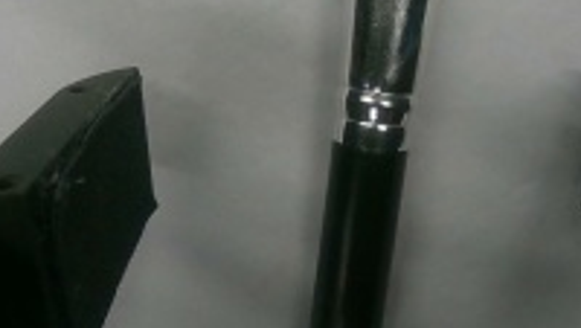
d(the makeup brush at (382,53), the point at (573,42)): 0.031 metres.
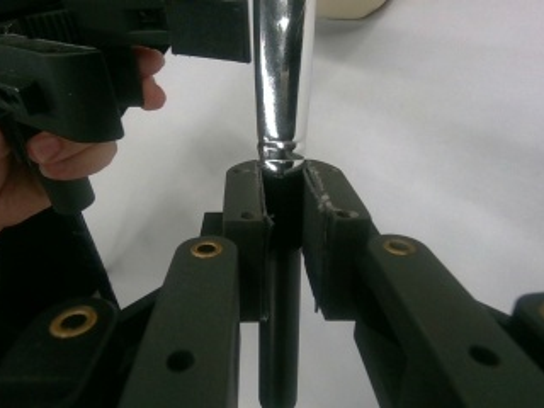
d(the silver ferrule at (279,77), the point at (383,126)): 0.151 metres.
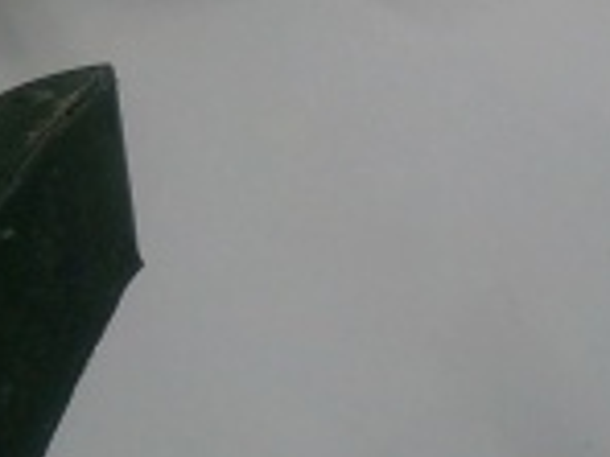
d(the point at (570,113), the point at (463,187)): 0.049 metres.
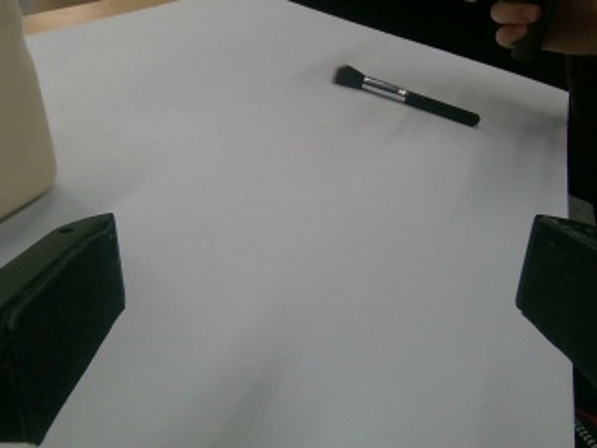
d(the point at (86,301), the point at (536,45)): 0.445 metres.
